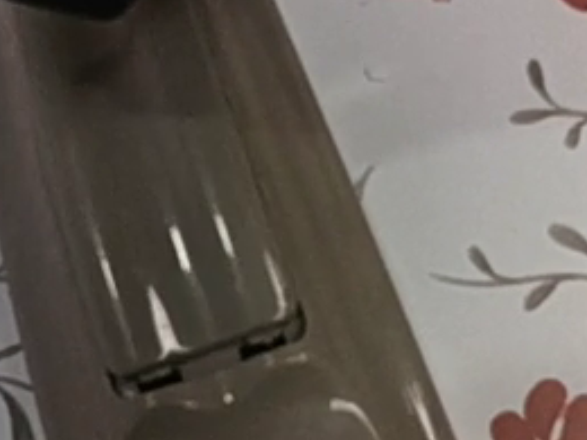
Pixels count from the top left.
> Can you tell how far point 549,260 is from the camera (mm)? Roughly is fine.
about 112 millimetres
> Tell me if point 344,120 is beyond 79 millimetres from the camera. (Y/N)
Y
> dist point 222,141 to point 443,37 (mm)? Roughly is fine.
about 51 millimetres
